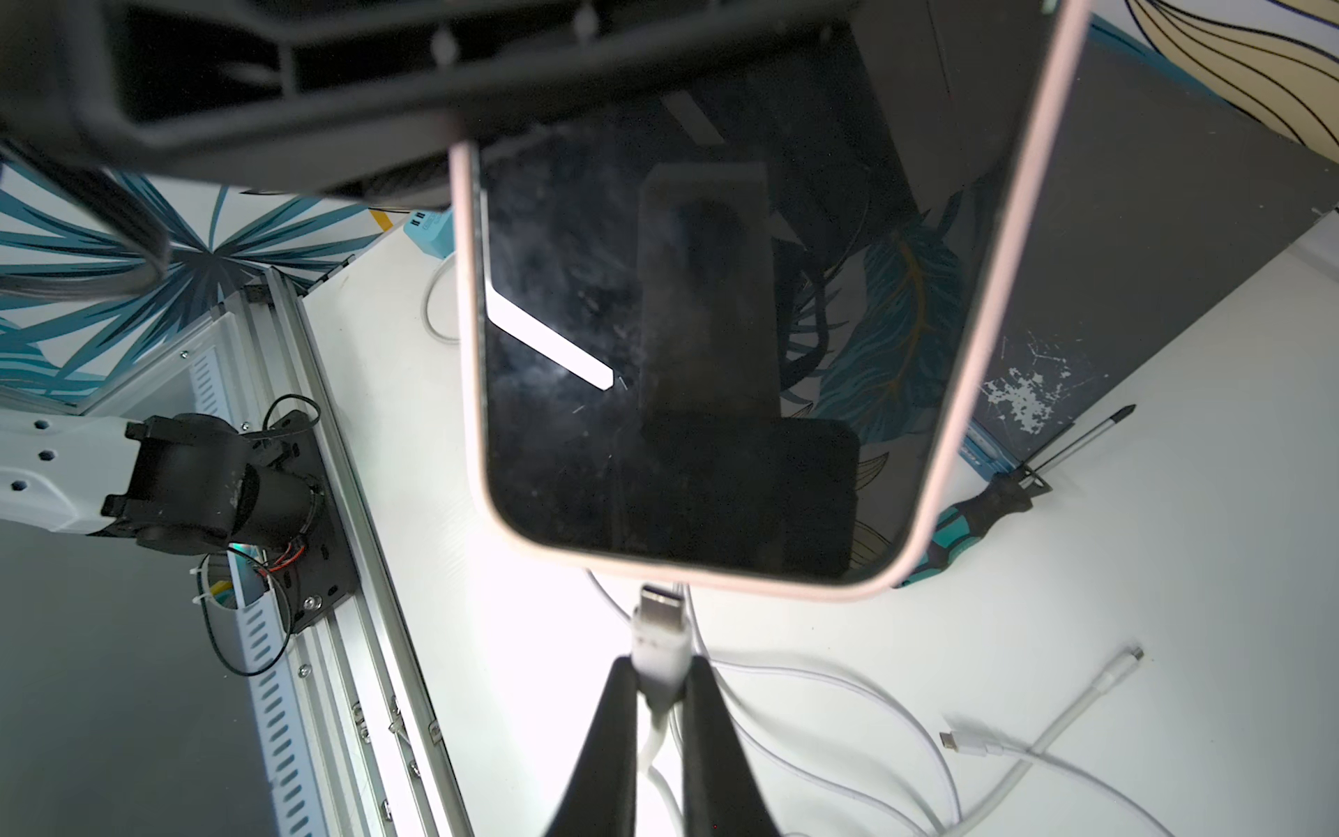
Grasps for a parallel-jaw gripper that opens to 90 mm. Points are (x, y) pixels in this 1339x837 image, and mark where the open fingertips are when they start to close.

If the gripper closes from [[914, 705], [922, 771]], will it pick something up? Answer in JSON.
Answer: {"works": false, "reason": "misses"}

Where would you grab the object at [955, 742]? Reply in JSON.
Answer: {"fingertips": [[978, 717], [981, 776]]}

